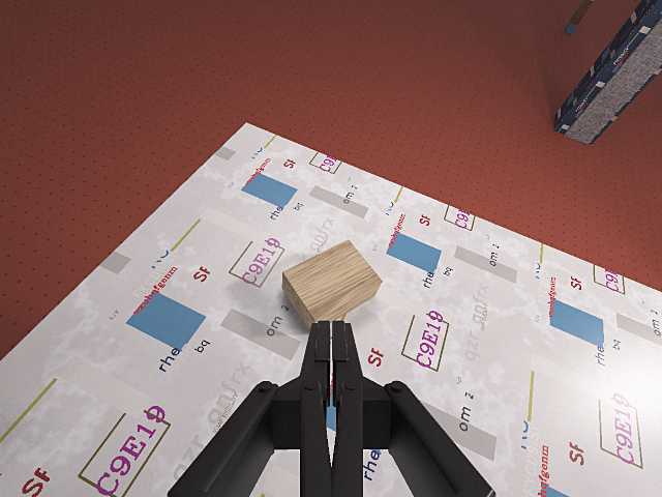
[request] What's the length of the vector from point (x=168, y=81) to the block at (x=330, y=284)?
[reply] 1.563 meters.
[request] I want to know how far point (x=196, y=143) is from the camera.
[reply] 1.272 meters.
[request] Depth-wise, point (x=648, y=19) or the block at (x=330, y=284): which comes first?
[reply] The block at (x=330, y=284).
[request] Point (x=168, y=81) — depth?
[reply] 1.458 meters.
